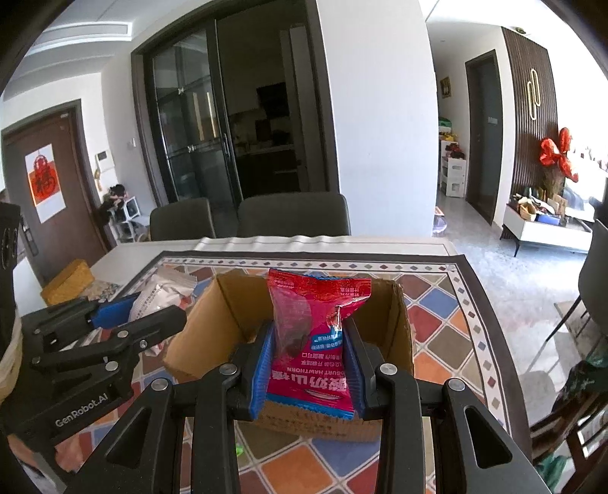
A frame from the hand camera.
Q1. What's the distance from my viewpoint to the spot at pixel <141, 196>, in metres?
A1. About 1.685 metres.

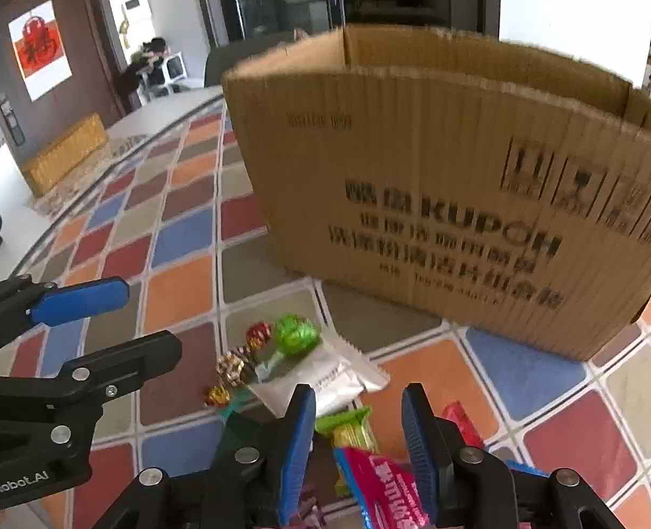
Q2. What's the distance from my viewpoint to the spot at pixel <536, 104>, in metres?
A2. About 0.082 metres.

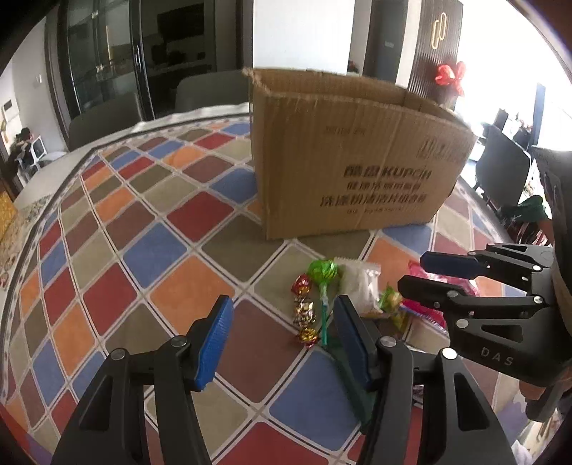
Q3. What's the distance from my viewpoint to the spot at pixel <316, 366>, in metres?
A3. About 0.156 metres.

